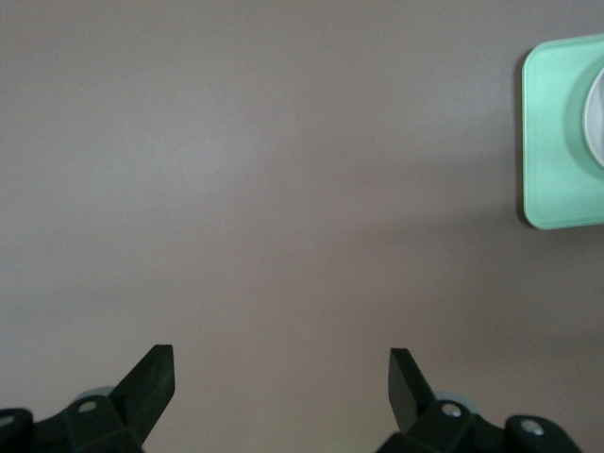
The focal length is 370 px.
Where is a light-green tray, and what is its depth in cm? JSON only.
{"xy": [562, 174], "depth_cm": 54.4}
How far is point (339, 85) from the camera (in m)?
0.535
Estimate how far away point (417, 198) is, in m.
0.562
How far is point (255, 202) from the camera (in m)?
0.571
